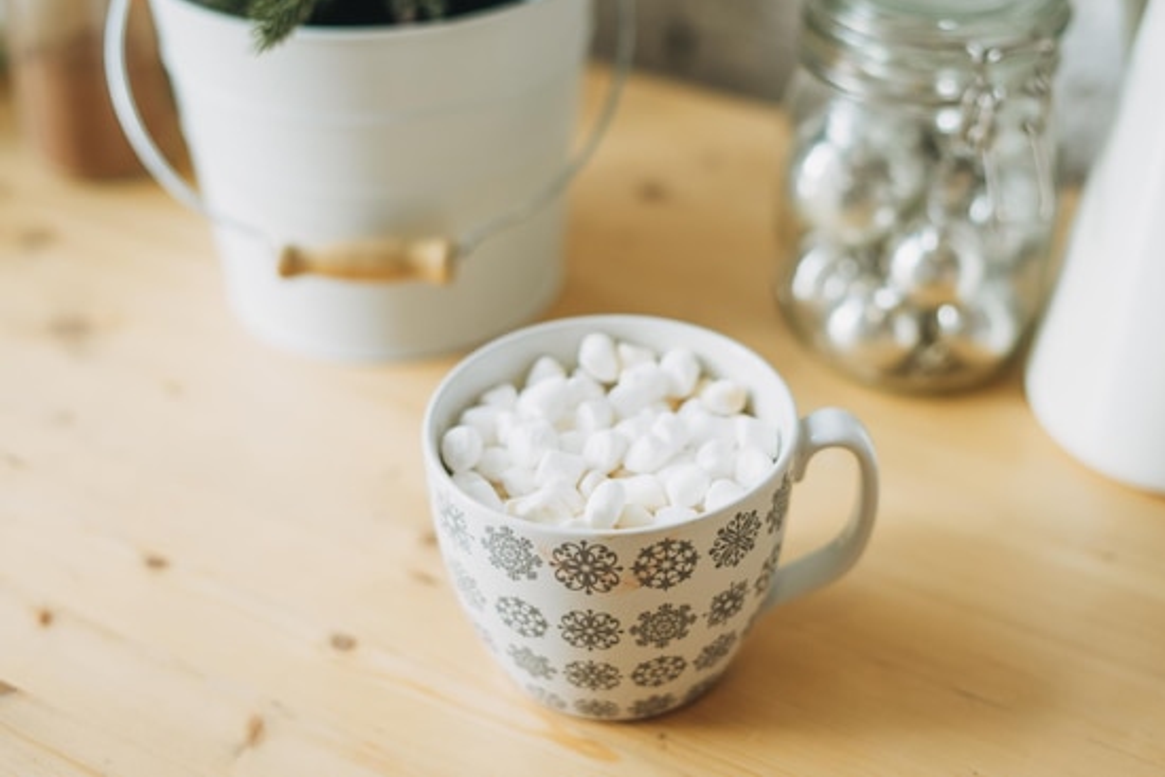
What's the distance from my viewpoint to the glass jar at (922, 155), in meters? Depth: 0.791 m.
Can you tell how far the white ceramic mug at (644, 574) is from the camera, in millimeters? I'd say 633 mm.
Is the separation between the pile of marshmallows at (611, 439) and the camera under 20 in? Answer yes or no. No
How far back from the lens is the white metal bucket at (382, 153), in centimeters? 76.8 cm.
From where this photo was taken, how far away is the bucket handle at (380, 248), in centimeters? I'd say 78.9 cm.
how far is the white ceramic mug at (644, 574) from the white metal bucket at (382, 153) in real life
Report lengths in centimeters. About 20.8 cm, straight-line.
